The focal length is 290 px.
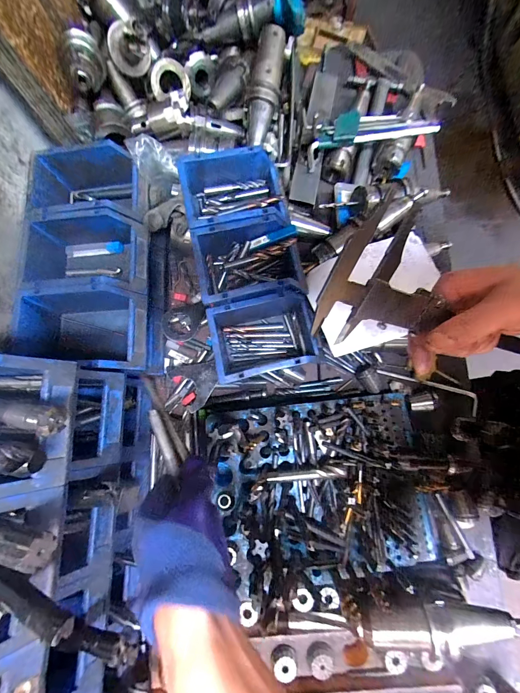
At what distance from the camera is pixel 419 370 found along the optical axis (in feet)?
0.859

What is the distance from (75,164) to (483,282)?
1.777 ft

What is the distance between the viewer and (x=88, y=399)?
14.42 inches

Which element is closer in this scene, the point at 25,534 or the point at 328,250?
the point at 25,534

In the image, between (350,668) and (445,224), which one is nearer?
(350,668)

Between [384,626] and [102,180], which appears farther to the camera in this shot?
[102,180]

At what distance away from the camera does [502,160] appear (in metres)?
1.319

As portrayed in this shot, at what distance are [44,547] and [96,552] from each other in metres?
0.135

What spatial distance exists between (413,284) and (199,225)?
323 millimetres

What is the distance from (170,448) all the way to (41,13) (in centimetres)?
62.2

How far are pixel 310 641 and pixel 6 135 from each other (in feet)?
2.464

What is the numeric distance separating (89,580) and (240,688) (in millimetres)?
213

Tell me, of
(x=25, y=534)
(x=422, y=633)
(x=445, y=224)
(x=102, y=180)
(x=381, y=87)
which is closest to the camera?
(x=25, y=534)

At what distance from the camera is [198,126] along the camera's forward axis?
47.0 cm

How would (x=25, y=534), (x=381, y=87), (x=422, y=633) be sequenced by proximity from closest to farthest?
(x=25, y=534) < (x=422, y=633) < (x=381, y=87)

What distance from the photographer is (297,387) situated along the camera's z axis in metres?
0.460

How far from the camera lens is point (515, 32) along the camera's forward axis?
4.314 ft

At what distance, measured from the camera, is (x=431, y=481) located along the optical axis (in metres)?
0.431

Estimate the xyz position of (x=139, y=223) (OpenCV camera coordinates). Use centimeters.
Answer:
(-17.1, -17.6, 41.2)

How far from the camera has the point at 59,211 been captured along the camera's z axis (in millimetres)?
383

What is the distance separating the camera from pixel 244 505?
0.381 metres

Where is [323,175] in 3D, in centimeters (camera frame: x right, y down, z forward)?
(11.4, -30.5, 51.5)

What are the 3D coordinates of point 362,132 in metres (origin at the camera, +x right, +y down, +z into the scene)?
(0.166, -0.348, 0.470)
